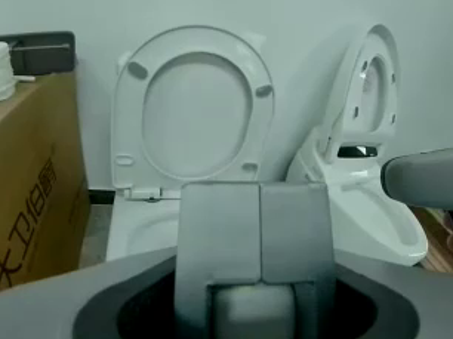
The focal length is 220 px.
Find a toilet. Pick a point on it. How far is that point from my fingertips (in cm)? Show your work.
Where the fingertips would meet: at (255, 241), depth ≈ 11.0 cm
Toilet: at (193, 101), depth ≈ 46.1 cm
Forward = object depth - fingertip depth = 46.1 - 11.0 = 35.1 cm
Right of the fingertips ≈ -10.7 cm
Down from the fingertips ≈ -13.4 cm
Total distance = sqrt(forward^2 + right^2 + down^2) = sqrt(35.1^2 + (-10.7)^2 + (-13.4)^2) = 39.1 cm
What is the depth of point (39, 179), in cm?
40.3
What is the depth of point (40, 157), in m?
0.410
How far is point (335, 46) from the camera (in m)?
0.811
